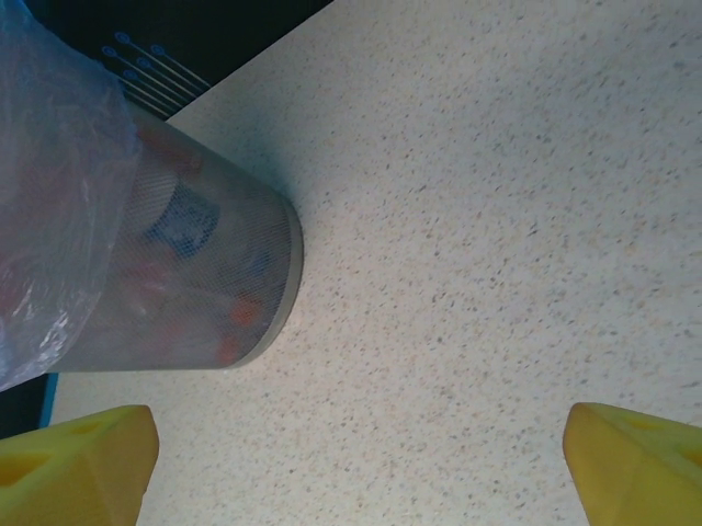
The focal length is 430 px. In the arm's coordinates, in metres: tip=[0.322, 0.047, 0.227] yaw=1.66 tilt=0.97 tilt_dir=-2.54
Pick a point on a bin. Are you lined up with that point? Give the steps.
Bin: pixel (197, 273)
Going straight down, the gripper lands at: (569, 420)
Error right in the picture: about -0.232 m
Error up in the picture: about 0.112 m
Picture right, in the arm's axes = (cos(yaw), sin(yaw)) = (cos(1.66), sin(1.66)) = (-0.089, 0.996)
Picture up, in the arm's axes = (-sin(yaw), cos(yaw)) = (-0.996, -0.089)
Move = error right * picture right + error up * picture up = -0.232 * (-0.089, 0.996) + 0.112 * (-0.996, -0.089) = (-0.091, -0.241) m
New position = tip + move = (0.322, 0.047) + (-0.091, -0.241) = (0.231, -0.194) m
Distance to move = sqrt((-0.091)^2 + (-0.241)^2) = 0.258 m
Lined up (within 0.02 m)? 0.258 >= 0.02, so no
